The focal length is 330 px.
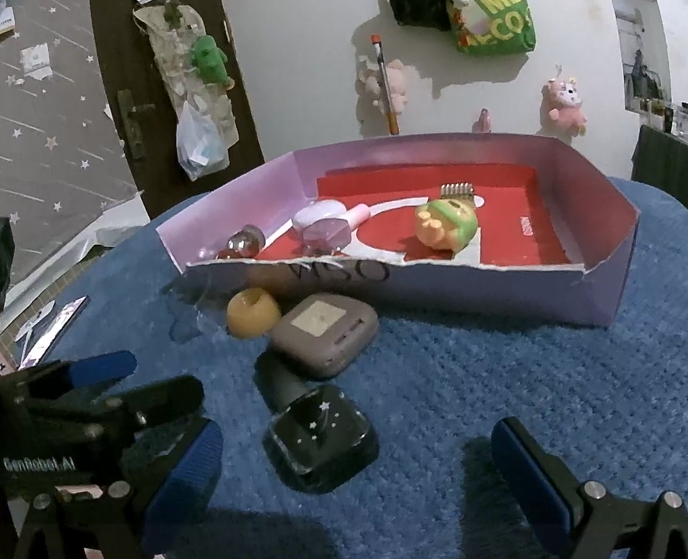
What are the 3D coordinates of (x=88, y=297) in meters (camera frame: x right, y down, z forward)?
(-0.358, 0.009, 0.355)

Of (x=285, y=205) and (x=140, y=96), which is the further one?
(x=140, y=96)

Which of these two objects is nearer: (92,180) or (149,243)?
(149,243)

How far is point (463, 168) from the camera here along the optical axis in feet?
1.05

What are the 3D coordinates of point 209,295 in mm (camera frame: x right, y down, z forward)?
(-105, 10, 240)

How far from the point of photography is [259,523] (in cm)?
9.7

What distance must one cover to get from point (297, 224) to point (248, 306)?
0.395 feet

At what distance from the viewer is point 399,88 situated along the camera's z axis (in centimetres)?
115.3

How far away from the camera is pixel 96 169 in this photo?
2.200ft

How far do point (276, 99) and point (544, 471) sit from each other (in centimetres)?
166.4

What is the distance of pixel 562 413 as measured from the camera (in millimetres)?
107

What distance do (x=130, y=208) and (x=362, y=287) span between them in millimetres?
908

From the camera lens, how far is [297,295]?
0.21m

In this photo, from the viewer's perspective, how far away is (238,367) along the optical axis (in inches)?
7.00

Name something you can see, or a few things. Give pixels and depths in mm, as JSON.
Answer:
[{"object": "red floor", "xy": [504, 215], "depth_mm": 267}, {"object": "grey-brown case", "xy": [323, 333], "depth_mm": 159}, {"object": "green-and-yellow toy", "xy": [448, 221], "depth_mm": 215}]

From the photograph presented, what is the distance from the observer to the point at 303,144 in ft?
4.92

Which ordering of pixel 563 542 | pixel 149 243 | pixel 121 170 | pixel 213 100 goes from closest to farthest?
pixel 563 542
pixel 149 243
pixel 121 170
pixel 213 100

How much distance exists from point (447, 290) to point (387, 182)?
0.23 metres
